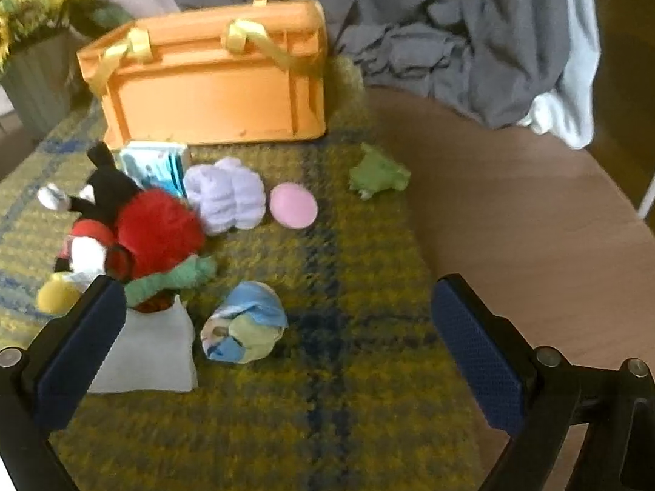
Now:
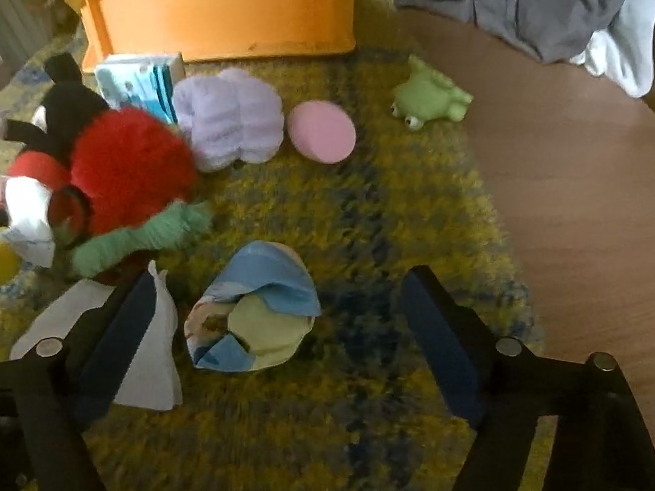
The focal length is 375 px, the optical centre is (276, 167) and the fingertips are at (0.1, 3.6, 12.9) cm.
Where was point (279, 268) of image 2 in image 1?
[261, 297]
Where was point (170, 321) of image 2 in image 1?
[190, 332]
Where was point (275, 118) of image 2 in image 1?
[259, 197]
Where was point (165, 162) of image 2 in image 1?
[183, 229]
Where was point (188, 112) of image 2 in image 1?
[196, 192]
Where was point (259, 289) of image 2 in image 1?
[248, 309]
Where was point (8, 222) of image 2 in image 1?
[72, 268]
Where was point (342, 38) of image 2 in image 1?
[315, 125]
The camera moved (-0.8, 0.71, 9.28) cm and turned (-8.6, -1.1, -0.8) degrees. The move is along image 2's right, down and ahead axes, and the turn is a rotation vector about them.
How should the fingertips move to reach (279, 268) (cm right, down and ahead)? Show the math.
Match in image 1: (261, 297)
Lens distortion: too large to triangulate
Depth ≈ 14.7 cm
Right of the camera = (x − centre x) × depth / focal length = (279 − 276) × 14.7 / 375 = 0.1 cm
Down from the camera = (y − centre y) × depth / focal length = (268 − 167) × 14.7 / 375 = 4.0 cm
Offset = (right, down, depth) − fingertips = (0.1, 4.0, 14.7) − (0.1, 3.6, 12.9) = (0.0, 0.4, 1.8) cm
Would closing now pinch that exact spot? no
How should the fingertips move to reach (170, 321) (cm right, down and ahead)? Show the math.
Match in image 1: (190, 332)
Lens distortion: too large to triangulate
Depth ≈ 14.4 cm
Right of the camera ≈ -4.5 cm
Down from the camera ≈ 6.5 cm
Offset = (right, down, depth) − fingertips = (-4.5, 6.5, 14.4) − (0.1, 3.6, 12.9) = (-4.6, 2.9, 1.5) cm
Would closing now pinch that exact spot? no
